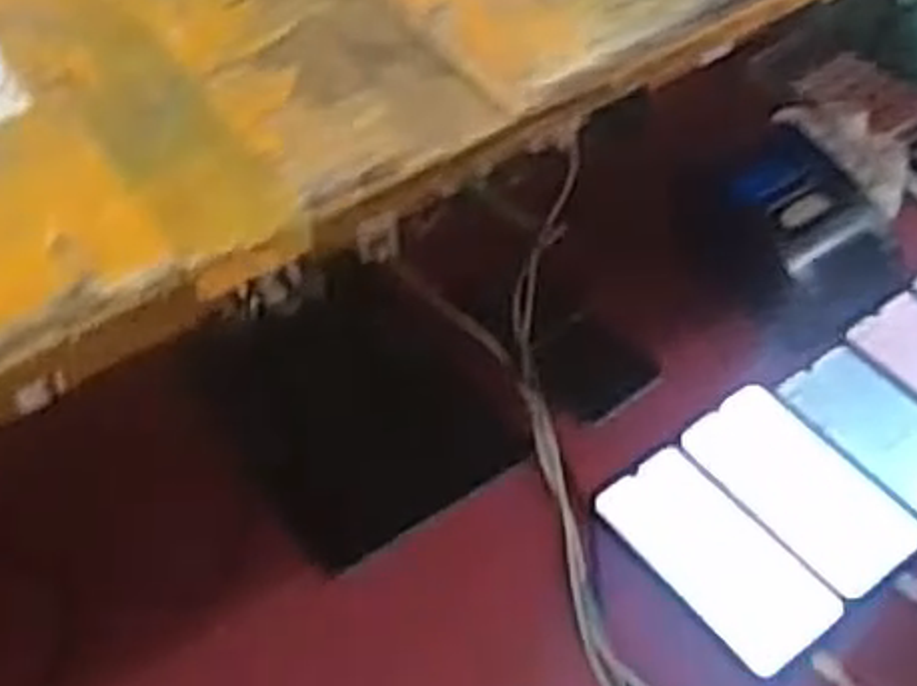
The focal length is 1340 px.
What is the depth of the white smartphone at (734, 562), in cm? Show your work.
Opposite edges: (631, 472), (809, 650)
Real span across the line of sight ~ 16.2 cm
Span in the image = sqrt((809 - 631)**2 + (650 - 472)**2) = 252 px
Distance from the camera = focal length * real span / span in the image = 1340 * 16.2 / 252 = 86.1 cm
